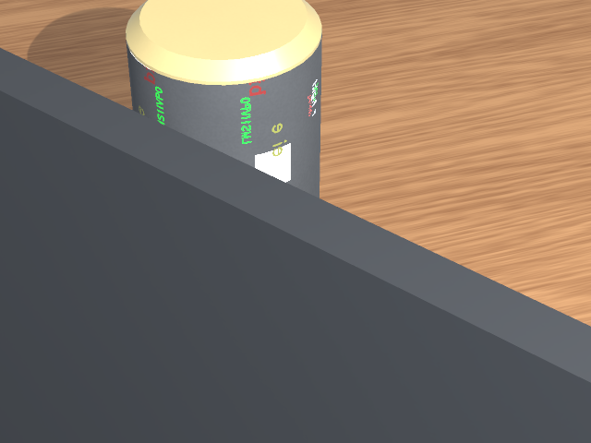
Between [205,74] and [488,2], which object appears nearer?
[205,74]

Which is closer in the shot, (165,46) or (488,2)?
(165,46)

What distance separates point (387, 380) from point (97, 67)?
1.242ft

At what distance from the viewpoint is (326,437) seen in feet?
0.791

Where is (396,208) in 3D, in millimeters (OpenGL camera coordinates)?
(39, 5, -494)

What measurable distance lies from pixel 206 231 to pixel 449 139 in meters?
0.311

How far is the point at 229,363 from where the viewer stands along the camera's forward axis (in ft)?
0.816

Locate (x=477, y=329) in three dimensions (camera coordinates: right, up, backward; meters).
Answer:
(0.028, -0.017, -0.199)

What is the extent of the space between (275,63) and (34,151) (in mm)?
94

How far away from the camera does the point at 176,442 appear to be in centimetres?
27.8

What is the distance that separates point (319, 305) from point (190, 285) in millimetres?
32

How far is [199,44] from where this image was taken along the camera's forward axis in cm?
33.3

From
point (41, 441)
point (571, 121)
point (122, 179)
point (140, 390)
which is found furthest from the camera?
point (571, 121)

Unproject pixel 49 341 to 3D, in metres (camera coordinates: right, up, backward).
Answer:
(-0.056, -0.027, -0.291)

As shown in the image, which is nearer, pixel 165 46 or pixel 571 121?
pixel 165 46

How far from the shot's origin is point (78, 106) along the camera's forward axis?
0.805 ft

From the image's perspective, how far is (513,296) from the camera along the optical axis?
0.204 meters

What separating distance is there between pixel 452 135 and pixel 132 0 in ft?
0.596

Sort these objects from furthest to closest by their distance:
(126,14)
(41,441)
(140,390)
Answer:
(126,14) → (41,441) → (140,390)

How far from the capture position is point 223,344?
0.247 m

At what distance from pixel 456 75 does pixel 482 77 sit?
0.037ft

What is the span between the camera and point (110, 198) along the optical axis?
0.245m

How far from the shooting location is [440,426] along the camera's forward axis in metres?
0.218
